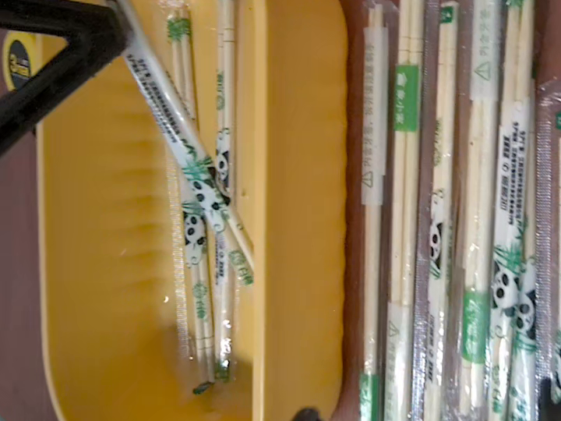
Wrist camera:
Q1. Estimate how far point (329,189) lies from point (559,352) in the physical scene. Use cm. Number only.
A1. 11.3

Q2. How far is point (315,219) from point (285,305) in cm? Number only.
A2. 3.4

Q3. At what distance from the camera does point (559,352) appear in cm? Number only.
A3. 18.1

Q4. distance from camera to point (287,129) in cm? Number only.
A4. 21.0

